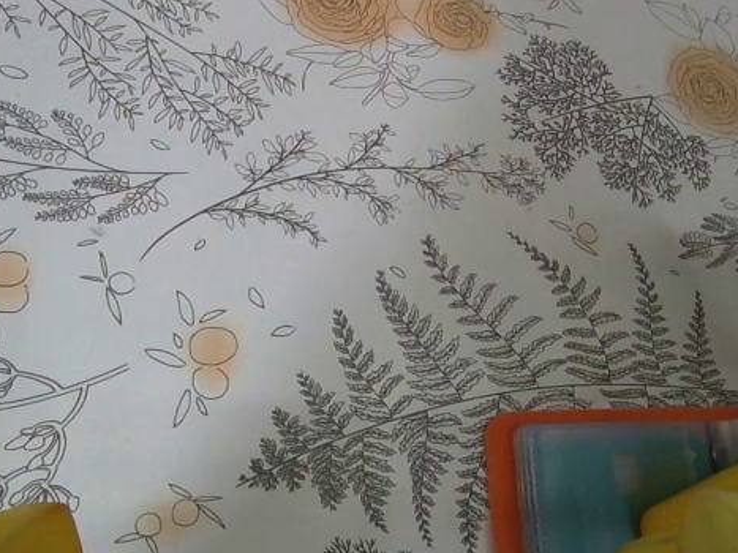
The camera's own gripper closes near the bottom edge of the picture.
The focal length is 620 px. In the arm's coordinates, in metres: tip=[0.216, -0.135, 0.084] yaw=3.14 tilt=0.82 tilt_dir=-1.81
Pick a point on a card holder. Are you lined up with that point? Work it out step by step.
Card holder: at (568, 525)
Where the gripper would land if lowered vertically: (310, 523)
Gap right in the picture: about 0.068 m
Gap up in the picture: about -0.002 m
Picture right, in the arm's axes = (cos(yaw), sin(yaw)) = (cos(3.14), sin(3.14)) = (-1.000, 0.002)
Picture up, in the arm's axes = (-sin(yaw), cos(yaw)) = (-0.002, -1.000)
Move = gap right * picture right + gap up * picture up = 0.068 * (-1.000, 0.002) + (-0.002) * (-0.002, -1.000) = (-0.068, 0.002) m
Target = tip + move = (0.216, -0.135) + (-0.068, 0.002) = (0.148, -0.133) m
Distance to move = sqrt((-0.068)^2 + 0.002^2) = 0.068 m
Lined up (within 0.02 m)? 0.068 >= 0.02, so no
